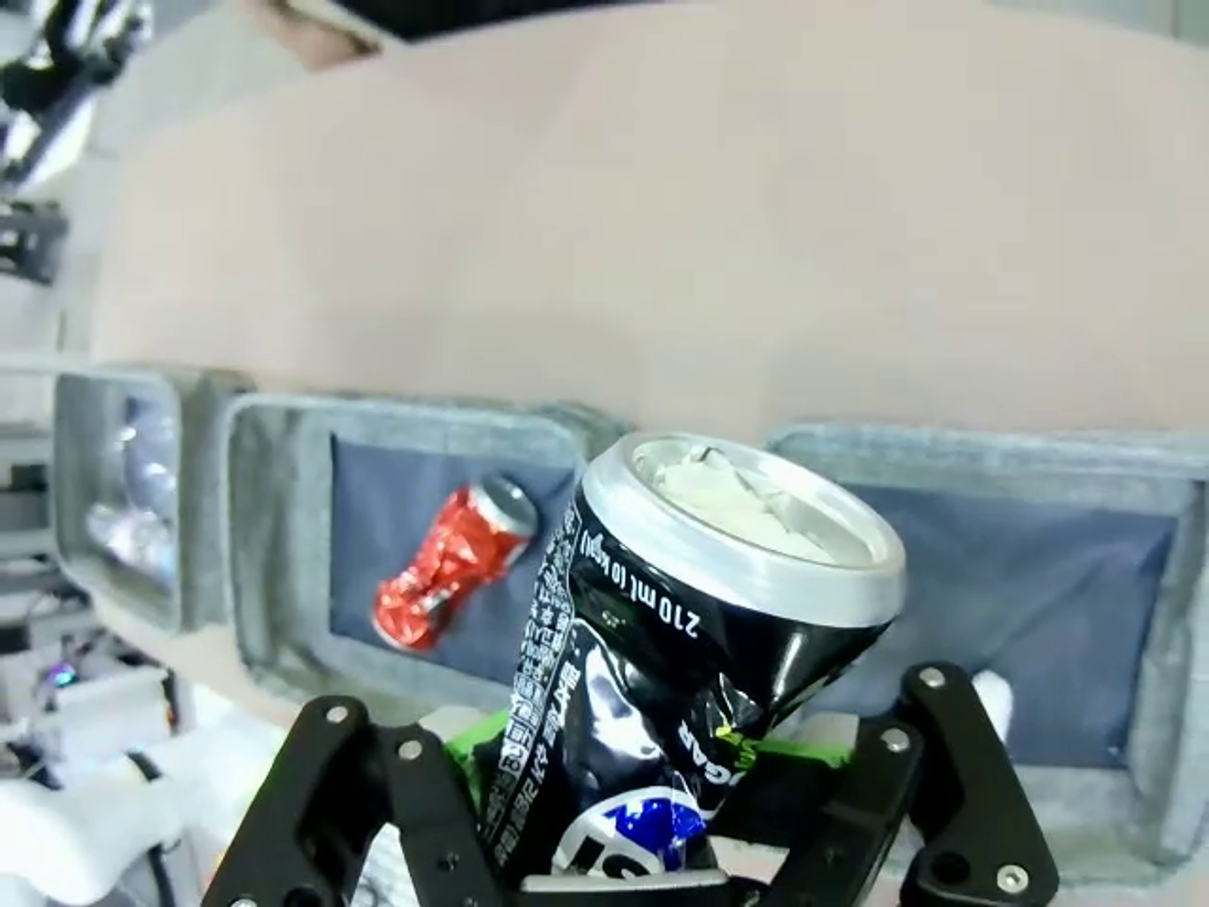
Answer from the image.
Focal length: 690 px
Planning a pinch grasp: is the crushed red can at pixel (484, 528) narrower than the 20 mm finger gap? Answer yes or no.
no
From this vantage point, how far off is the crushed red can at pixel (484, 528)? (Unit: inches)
Approximately 16.0 in.
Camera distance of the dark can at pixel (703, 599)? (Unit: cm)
Around 8.6 cm.
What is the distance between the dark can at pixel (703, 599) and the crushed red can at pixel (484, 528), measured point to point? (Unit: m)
0.330 m or so.
